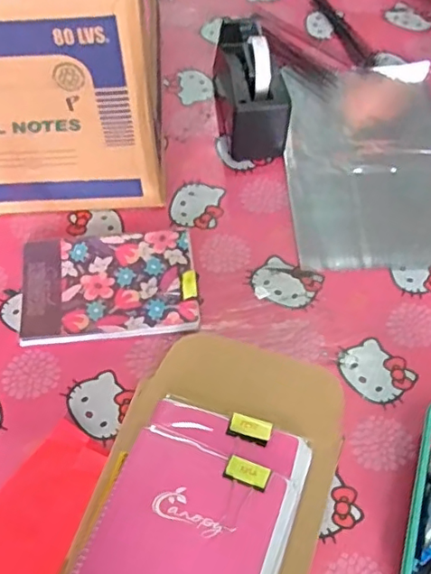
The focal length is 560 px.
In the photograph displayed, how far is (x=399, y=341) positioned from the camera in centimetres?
68.7

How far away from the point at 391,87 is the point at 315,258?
0.40m

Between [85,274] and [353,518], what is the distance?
440 mm

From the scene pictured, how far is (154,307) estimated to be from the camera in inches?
27.51

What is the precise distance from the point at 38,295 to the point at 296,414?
0.36 metres

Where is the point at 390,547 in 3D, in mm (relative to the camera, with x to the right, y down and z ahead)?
(180, 267, 544)

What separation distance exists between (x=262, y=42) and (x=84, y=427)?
0.57 meters

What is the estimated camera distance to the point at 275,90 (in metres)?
0.82

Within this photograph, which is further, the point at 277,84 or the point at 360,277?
the point at 277,84

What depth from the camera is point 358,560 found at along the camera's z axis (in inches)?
21.01

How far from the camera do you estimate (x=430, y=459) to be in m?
0.56

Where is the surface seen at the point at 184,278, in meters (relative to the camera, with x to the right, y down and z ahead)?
(-0.039, -0.008, 0.715)

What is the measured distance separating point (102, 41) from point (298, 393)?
15.79 inches

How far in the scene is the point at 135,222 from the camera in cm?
79.7

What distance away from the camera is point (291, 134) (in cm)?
90.0

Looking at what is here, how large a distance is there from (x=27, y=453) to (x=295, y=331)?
13.72 inches

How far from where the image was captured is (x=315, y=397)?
1.792 ft

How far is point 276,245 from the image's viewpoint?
2.527 ft

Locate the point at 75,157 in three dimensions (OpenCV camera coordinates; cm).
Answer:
(-17.4, -15.6, 71.6)

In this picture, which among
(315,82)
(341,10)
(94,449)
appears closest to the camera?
(94,449)

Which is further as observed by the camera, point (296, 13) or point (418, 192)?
point (296, 13)

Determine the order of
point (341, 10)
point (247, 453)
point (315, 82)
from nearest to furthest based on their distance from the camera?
point (247, 453) < point (315, 82) < point (341, 10)
